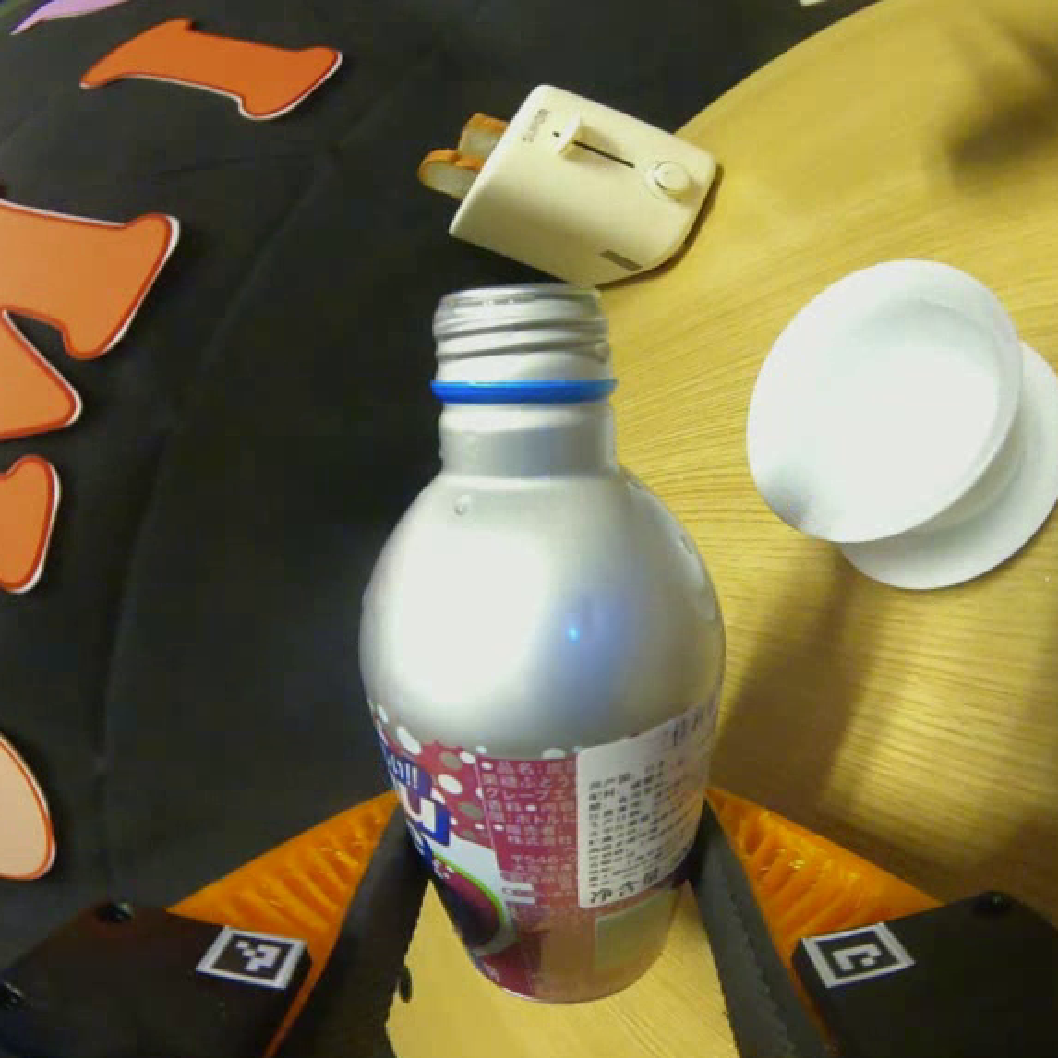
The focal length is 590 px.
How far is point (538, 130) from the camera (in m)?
0.319
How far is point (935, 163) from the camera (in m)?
0.185
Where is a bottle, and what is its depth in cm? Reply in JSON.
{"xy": [538, 601], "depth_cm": 7.9}
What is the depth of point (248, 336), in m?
0.434
